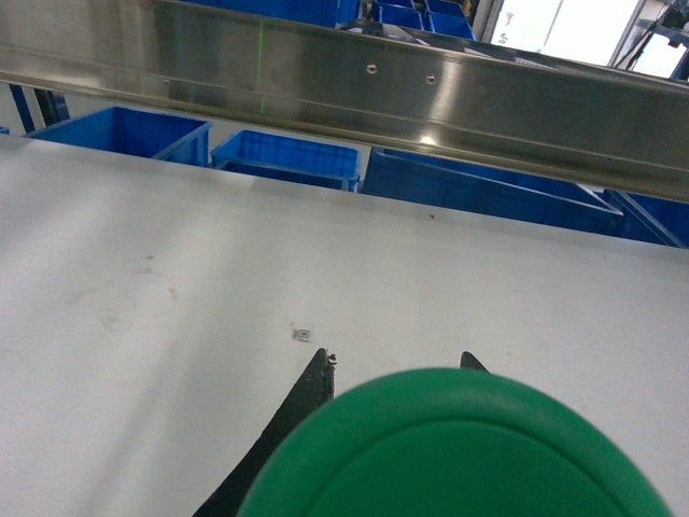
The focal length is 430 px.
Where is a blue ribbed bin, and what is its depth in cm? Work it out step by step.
Location: (398, 175)
Opposite edges: (367, 170), (622, 214)
Apparent span = √((622 - 367)² + (214 - 170)²) = 259 px
True span ≈ 47.3 cm
Depth = focal length · true span / apparent span = 430 · 47.3 / 259 = 78.5 cm
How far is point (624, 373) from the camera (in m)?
0.36
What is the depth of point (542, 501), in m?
0.06
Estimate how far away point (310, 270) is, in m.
0.39
